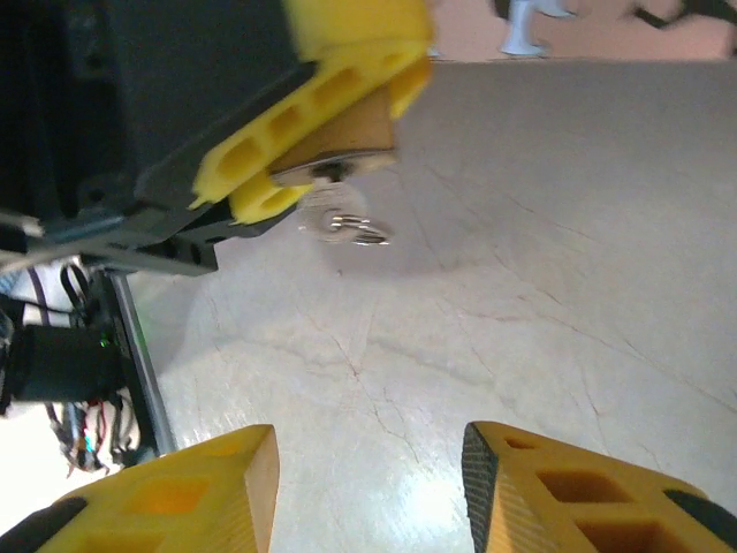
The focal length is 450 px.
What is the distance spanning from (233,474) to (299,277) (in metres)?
0.198

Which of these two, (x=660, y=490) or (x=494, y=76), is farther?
(x=494, y=76)

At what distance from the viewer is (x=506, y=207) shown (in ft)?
0.632

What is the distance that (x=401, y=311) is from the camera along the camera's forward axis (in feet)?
0.706

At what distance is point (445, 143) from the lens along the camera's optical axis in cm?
22.0

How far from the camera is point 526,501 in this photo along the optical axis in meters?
0.061

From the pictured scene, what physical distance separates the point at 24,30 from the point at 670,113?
0.190m

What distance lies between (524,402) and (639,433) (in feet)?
0.126

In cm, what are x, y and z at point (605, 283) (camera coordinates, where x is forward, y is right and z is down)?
(16.3, 8.7, 0.2)

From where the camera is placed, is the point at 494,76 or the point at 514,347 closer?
the point at 514,347

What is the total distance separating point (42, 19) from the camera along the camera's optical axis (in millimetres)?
84

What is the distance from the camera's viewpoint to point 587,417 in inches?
6.19

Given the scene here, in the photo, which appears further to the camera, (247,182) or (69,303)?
(69,303)

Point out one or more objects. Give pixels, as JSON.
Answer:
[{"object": "tiny slim key", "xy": [342, 222]}]

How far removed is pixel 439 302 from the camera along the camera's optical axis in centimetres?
20.3

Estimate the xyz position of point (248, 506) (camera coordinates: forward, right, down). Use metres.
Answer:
(0.072, -0.018, 0.037)

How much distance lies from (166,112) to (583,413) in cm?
15.8

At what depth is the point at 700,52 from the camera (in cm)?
15.7
